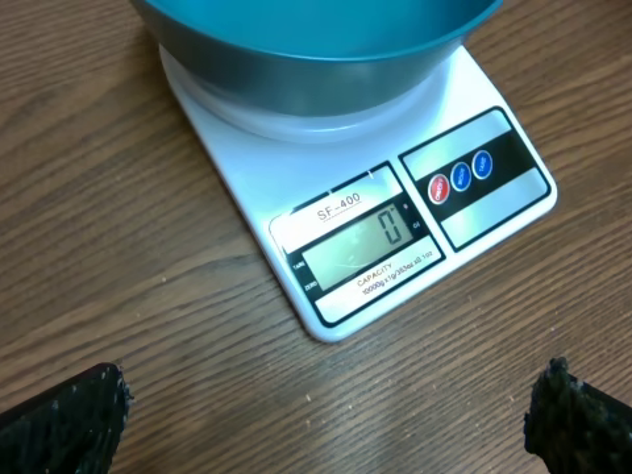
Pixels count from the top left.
* **alignment offset from the gripper axis to the white scale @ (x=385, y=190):** right by 24 mm and up by 2 mm
* **the white scale depth:** 206 mm
